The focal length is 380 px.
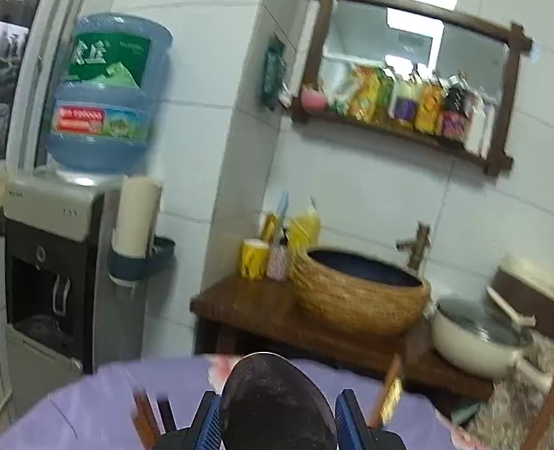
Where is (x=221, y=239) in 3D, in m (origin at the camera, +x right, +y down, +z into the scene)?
(-0.154, 0.040, 1.060)

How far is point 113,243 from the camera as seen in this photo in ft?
2.621

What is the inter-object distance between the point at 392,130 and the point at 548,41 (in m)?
0.765

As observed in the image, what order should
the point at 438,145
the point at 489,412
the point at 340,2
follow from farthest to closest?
the point at 340,2 → the point at 438,145 → the point at 489,412

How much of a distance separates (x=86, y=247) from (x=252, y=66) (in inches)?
23.96

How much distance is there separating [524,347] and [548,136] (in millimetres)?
784

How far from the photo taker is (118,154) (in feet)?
2.775

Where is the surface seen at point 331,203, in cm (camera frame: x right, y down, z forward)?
(18.4, -7.4, 128.8)

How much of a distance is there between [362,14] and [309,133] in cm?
49.7

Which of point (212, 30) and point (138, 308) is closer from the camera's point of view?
point (212, 30)

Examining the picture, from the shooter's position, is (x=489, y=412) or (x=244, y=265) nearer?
(x=489, y=412)

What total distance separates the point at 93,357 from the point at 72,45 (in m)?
0.773

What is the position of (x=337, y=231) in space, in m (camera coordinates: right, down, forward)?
(0.206, 0.021, 1.289)

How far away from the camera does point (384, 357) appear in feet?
2.684

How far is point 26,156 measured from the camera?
896 millimetres

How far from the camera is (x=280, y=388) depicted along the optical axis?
0.353ft

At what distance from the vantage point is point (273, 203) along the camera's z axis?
1.336m

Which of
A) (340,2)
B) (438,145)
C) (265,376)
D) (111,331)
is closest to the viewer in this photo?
(265,376)

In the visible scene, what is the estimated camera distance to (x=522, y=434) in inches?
27.04

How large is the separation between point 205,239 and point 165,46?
0.519 meters

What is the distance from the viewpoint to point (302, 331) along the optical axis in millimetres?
869

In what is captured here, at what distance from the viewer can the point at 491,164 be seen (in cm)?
107.9
